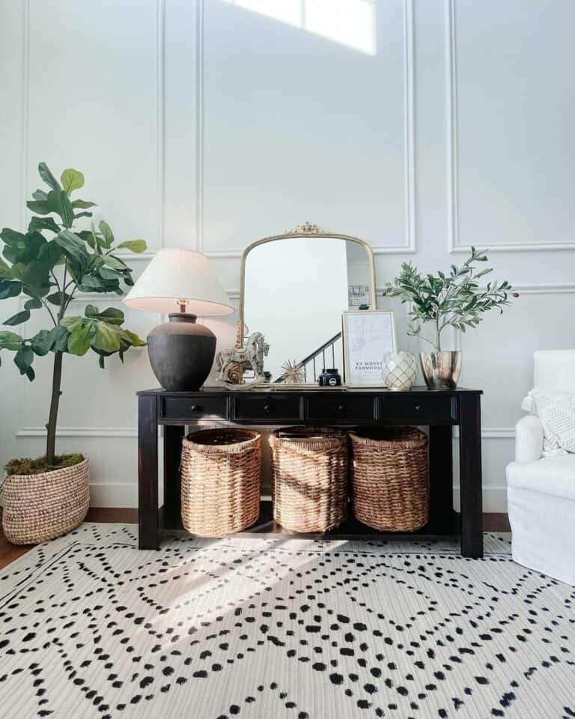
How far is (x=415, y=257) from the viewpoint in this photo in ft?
6.72

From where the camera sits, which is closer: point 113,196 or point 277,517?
point 277,517

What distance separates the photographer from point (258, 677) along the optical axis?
944 millimetres

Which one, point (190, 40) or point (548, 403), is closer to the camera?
point (548, 403)

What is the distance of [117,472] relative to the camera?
6.99 ft

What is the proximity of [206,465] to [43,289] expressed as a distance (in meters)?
1.24

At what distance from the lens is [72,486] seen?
180 centimetres

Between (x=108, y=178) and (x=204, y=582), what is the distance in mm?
2284

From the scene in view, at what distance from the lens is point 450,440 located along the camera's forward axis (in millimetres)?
1823

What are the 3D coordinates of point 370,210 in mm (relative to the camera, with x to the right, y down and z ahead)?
(496, -888, 2057)

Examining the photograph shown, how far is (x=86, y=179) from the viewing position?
7.05 ft

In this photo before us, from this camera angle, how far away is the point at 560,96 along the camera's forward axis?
199 centimetres

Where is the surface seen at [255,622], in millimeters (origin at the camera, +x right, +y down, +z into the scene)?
(-105, 872, 1146)

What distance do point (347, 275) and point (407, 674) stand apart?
1.74m

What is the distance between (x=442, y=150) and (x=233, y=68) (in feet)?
4.41

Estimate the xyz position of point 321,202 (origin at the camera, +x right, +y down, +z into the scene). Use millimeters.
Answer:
(204, -939, 2072)

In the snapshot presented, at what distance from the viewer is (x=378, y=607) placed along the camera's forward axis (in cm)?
122

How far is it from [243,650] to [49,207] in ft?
7.15

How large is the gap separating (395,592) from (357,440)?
0.62 metres

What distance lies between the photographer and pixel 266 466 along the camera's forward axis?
83.0 inches

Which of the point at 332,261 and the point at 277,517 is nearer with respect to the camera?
the point at 277,517
